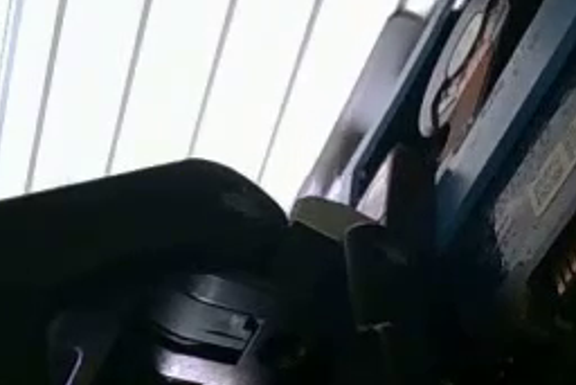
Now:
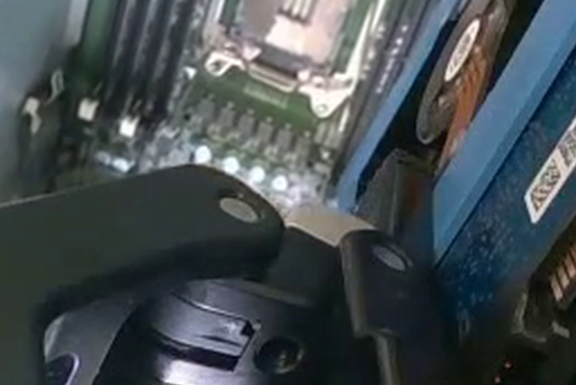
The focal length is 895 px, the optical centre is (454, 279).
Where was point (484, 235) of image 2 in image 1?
moved
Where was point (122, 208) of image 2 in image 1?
on the gripper
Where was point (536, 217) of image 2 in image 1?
moved
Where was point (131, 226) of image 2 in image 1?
on the gripper
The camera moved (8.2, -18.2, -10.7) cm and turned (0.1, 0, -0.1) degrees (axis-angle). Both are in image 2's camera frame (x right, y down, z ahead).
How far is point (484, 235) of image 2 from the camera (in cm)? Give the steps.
Match in image 1: it moved, so can't triangulate
Depth by eye ≈ 12.3 cm
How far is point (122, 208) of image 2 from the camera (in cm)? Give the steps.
Match in image 1: it moves with the camera, so can't triangulate
Depth by eye ≈ 9.7 cm
